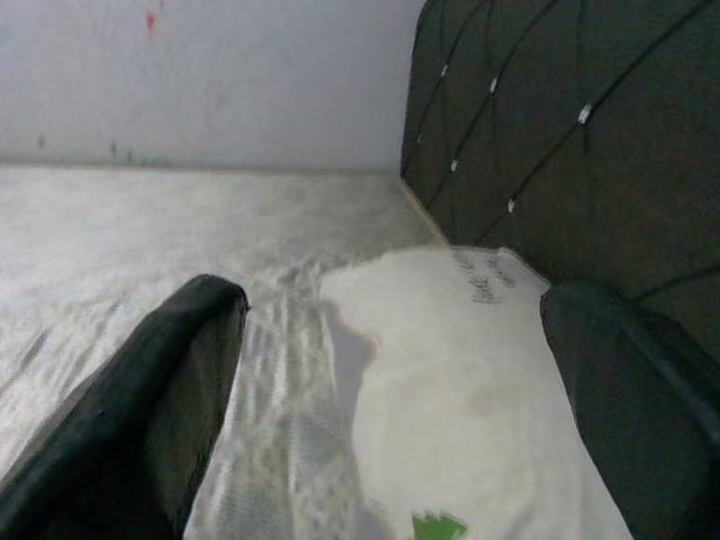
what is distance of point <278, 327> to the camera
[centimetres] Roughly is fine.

The depth is 71 centimetres.

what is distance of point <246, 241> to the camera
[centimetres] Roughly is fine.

The depth is 95 centimetres.

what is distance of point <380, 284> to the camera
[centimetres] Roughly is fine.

The depth is 60 centimetres.

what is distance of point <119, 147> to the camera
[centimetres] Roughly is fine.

The depth is 128 centimetres.

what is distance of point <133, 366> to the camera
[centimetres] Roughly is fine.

The depth is 6 centimetres.

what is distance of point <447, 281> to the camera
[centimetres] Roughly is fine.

The depth is 55 centimetres.

